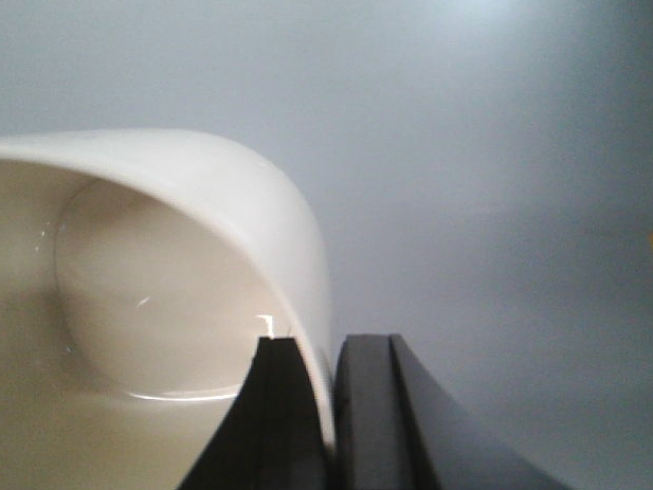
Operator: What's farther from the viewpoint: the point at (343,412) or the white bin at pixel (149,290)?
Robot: The white bin at pixel (149,290)
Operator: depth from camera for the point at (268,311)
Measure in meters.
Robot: Around 0.171 m
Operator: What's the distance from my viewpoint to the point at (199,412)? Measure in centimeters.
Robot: Around 17.9 cm
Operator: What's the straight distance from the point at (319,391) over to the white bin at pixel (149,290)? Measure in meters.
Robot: Around 0.103 m
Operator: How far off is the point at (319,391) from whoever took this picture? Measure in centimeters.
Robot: Around 9.2 cm
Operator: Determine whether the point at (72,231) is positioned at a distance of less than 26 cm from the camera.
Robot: Yes
